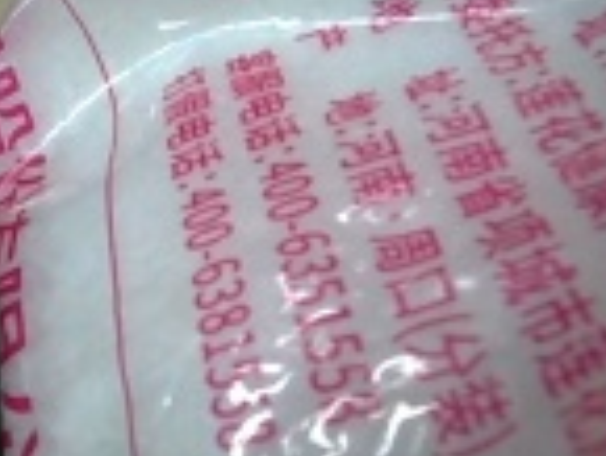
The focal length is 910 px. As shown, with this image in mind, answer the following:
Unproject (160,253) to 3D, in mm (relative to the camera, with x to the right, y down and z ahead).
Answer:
(-13, 2, 80)

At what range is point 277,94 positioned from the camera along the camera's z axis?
8.9 cm

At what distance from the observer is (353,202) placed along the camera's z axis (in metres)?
0.080

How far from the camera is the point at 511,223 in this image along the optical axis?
0.246ft

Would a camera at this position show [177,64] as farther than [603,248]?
Yes

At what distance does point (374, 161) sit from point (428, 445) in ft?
0.092

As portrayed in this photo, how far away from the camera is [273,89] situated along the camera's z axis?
0.090 meters

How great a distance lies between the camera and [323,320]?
72mm

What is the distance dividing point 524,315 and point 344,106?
28mm

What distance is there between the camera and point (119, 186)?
0.283 feet

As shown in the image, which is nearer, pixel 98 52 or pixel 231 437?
pixel 231 437

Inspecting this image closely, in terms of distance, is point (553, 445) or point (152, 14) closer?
point (553, 445)

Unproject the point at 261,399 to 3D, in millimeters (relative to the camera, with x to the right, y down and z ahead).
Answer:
(-3, 13, 68)

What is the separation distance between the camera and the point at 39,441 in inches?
2.96

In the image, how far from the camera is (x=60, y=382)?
76 mm

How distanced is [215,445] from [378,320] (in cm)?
1.6

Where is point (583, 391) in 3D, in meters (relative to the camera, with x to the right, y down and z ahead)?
(0.018, 0.011, 0.064)

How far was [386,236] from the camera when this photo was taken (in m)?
0.077

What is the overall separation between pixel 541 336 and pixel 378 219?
1.7cm

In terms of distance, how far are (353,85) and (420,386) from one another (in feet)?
0.110

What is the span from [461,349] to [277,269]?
1.6cm
